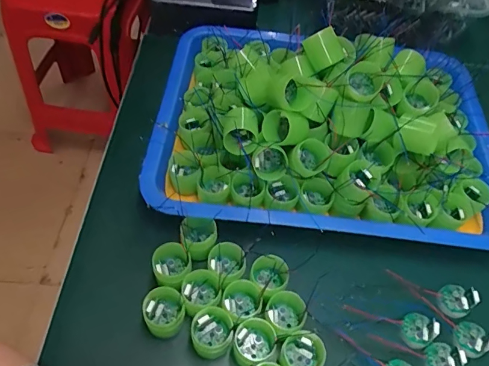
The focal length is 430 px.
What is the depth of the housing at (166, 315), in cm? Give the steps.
Edge pixels: (163, 286), (163, 338)
True size ≈ 3.9 cm
Apparent size = 338 - 286 = 52 px
Depth = focal length · true size / apparent size = 430 · 3.9 / 52 = 32.2 cm
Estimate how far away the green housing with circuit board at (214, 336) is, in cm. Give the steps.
Edge pixels: (211, 306), (211, 359)
True size ≈ 3.9 cm
Apparent size = 359 - 306 = 53 px
Depth = focal length · true size / apparent size = 430 · 3.9 / 53 = 31.6 cm
